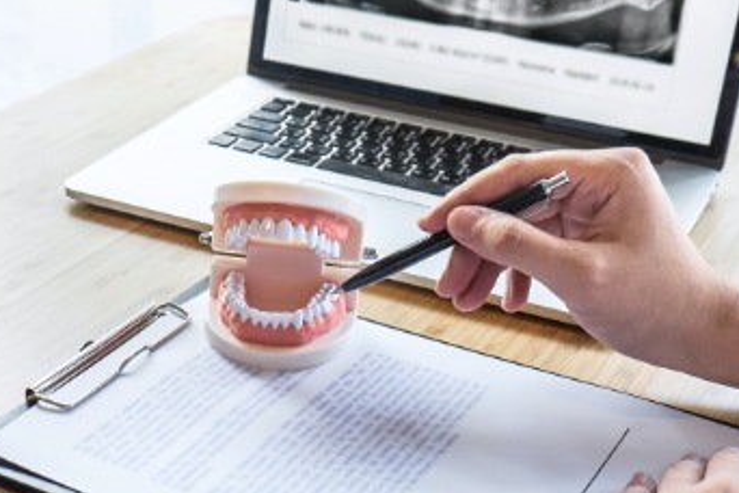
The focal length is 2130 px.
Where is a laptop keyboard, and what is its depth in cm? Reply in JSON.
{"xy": [361, 145], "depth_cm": 118.8}
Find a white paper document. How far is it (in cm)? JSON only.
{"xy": [383, 478], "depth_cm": 90.1}
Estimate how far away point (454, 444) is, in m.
0.93
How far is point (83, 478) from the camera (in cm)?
89.5
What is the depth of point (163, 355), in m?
0.99
